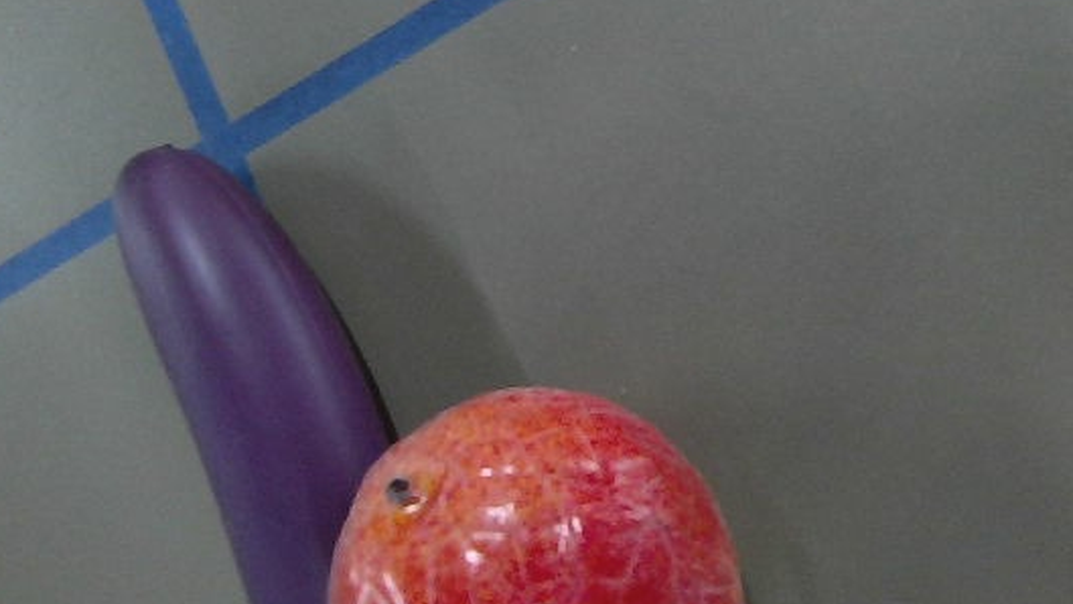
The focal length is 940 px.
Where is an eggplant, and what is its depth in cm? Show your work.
Position in the image: (276, 392)
Opposite edges: (187, 419), (359, 357)
Apparent size = √((359 - 187)² + (419 - 357)²) = 183 px
Actual size ≈ 4.2 cm
Distance = focal length · actual size / apparent size = 940 · 4.2 / 183 = 21.6 cm
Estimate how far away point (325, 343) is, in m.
0.221
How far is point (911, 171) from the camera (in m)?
0.209
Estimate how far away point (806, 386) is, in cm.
21.3
